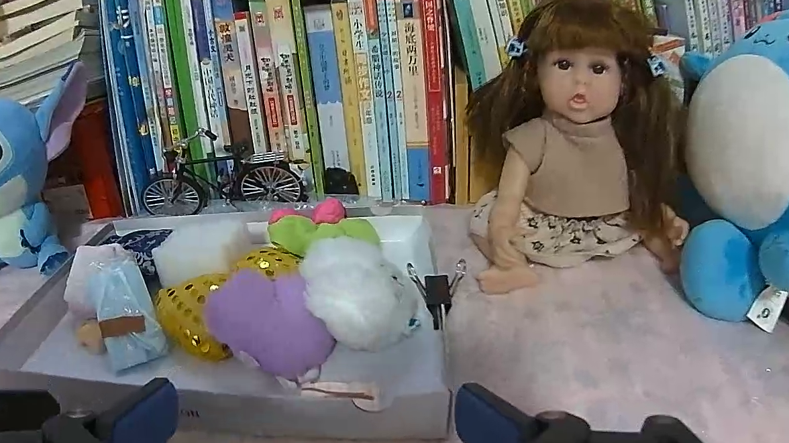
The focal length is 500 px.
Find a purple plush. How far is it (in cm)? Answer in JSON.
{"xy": [257, 314], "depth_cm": 28.9}
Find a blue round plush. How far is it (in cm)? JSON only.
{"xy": [723, 281], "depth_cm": 27.1}
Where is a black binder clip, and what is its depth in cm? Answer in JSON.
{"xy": [436, 287], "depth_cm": 30.4}
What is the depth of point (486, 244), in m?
0.380
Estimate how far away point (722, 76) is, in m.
0.266
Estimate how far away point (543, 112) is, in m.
0.366
